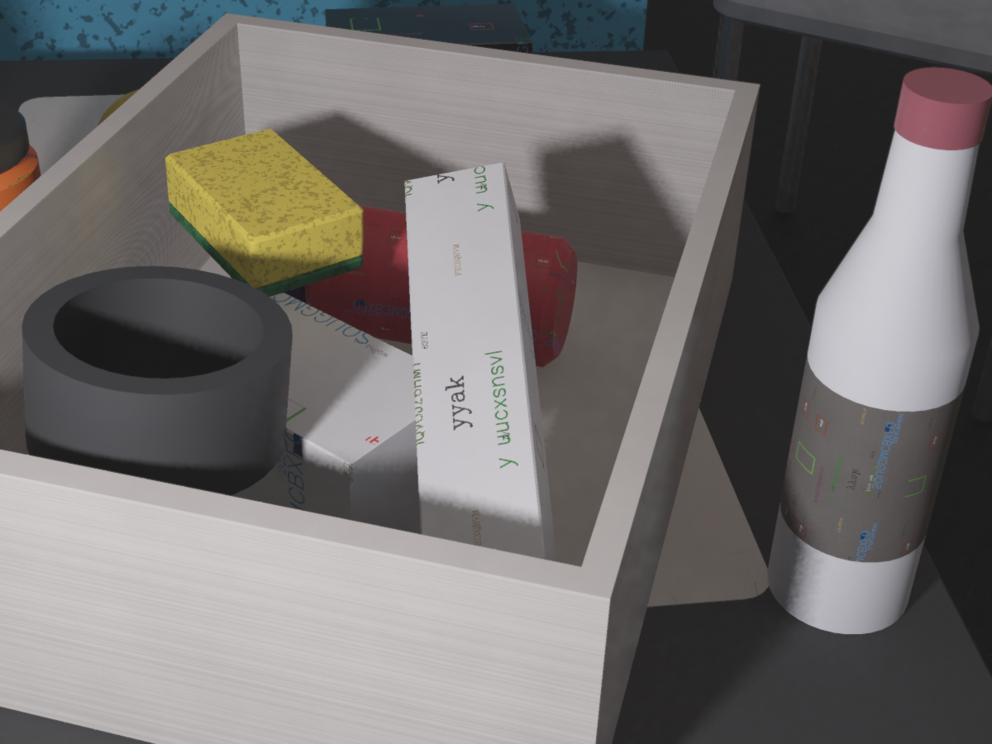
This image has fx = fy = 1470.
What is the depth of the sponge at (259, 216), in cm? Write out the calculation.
Actual size: about 6.6 cm
Edge pixels: (218, 264), (308, 161)
Size in pixels = sqrt((308 - 218)^2 + (264 - 161)^2) = 137 px
Distance = focal length * actual size / size in pixels = 1470 * 6.6 / 137 = 70.8 cm
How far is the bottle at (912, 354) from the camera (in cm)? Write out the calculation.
Actual size: about 5.9 cm
Edge pixels: (811, 329), (968, 369)
Size in pixels = sqrt((968 - 811)^2 + (369 - 329)^2) = 162 px
Distance = focal length * actual size / size in pixels = 1470 * 5.9 / 162 = 53.5 cm
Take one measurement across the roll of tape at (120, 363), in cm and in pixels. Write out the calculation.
Actual size: about 9.6 cm
Edge pixels: (23, 344), (288, 397)
Size in pixels = sqrt((288 - 23)^2 + (397 - 344)^2) = 270 px
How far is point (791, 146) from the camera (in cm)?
213.5
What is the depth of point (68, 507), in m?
0.49
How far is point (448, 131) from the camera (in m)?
0.82
